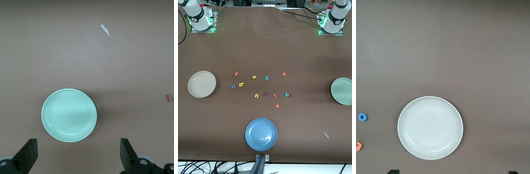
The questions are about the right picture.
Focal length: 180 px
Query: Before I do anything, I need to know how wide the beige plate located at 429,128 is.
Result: 7.9 in
